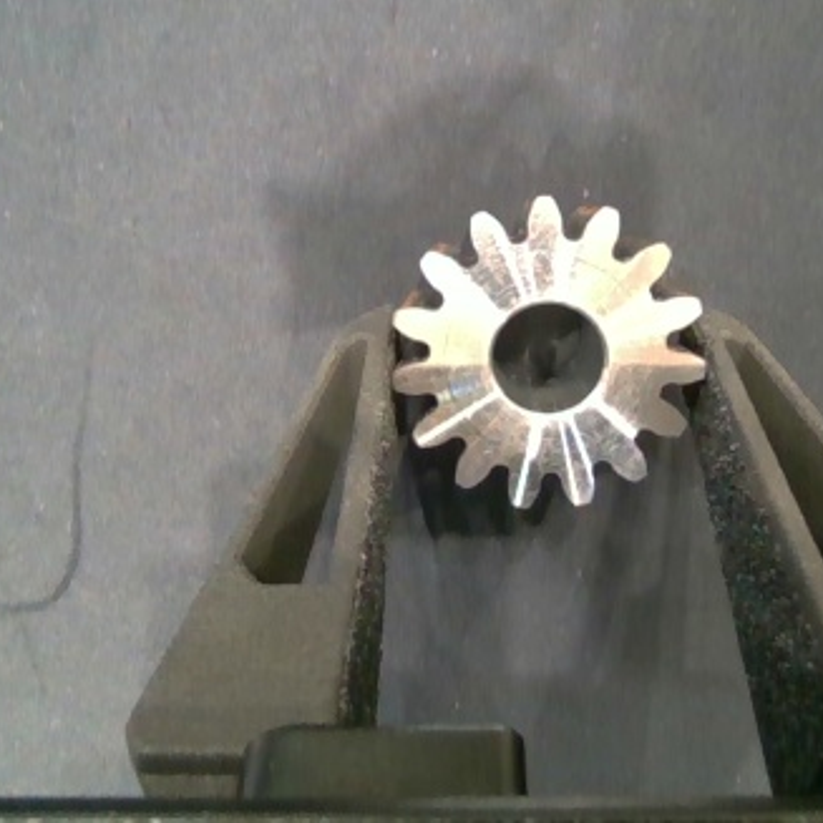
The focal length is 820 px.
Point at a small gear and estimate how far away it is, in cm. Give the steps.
Pixel: (547, 368)
Endpoints: (541, 197), (554, 474)
Size in the image = sqrt((554 - 541)**2 + (474 - 197)**2) = 277 px
Real size ~ 3.8 cm
Distance from the camera = focal length * real size / size in the image = 820 * 3.8 / 277 = 11.2 cm
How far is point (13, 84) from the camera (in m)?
0.127
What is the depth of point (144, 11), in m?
0.125
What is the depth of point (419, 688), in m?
0.147
